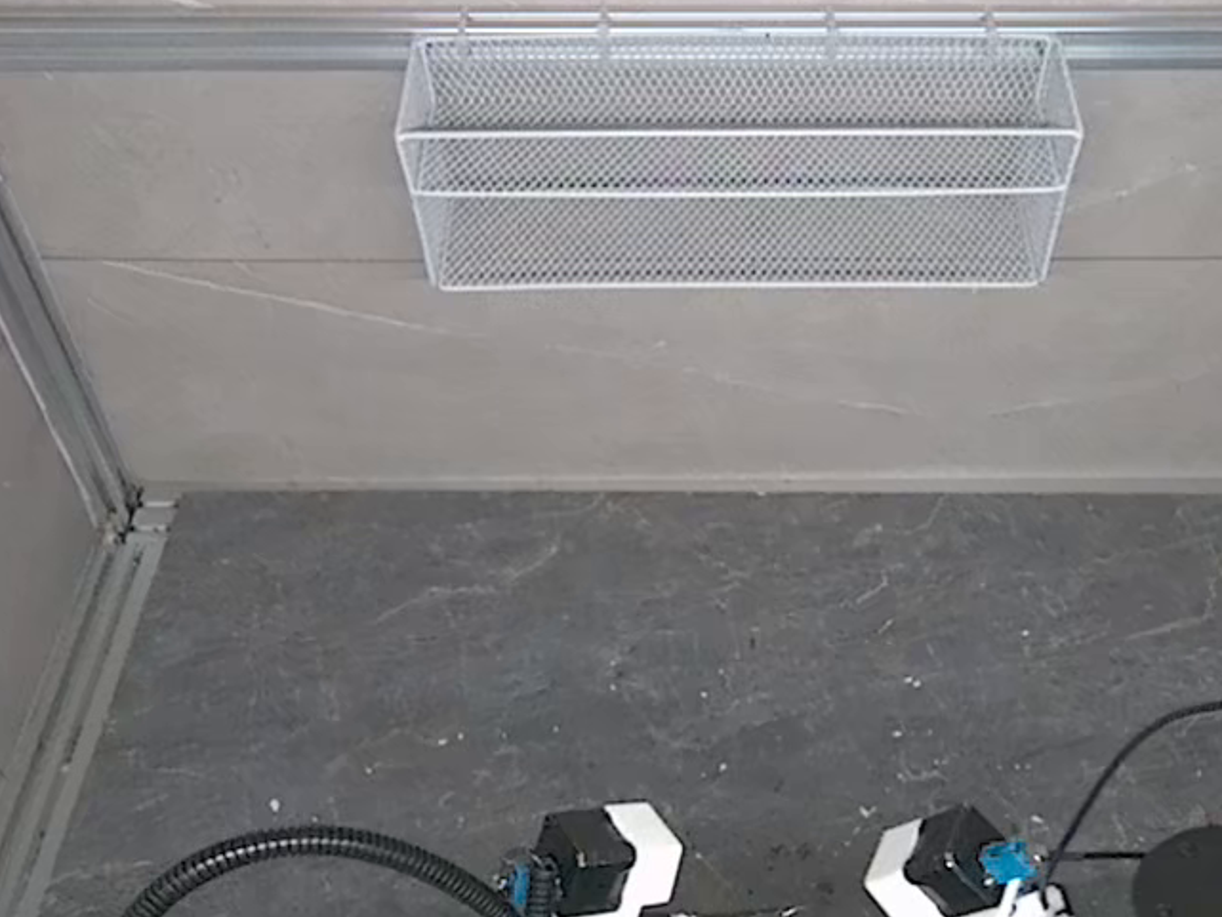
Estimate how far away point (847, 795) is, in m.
1.034
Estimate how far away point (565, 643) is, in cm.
112.7
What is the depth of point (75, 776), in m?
1.057
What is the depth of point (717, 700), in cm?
108.9
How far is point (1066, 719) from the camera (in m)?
1.079
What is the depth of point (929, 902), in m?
0.531
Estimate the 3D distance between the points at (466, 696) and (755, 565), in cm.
26.6
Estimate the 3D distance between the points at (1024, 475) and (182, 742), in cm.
75.1
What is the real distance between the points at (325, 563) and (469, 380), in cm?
19.9
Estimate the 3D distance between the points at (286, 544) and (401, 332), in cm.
21.2
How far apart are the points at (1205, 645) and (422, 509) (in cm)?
67.1
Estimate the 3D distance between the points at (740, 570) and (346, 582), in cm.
33.2
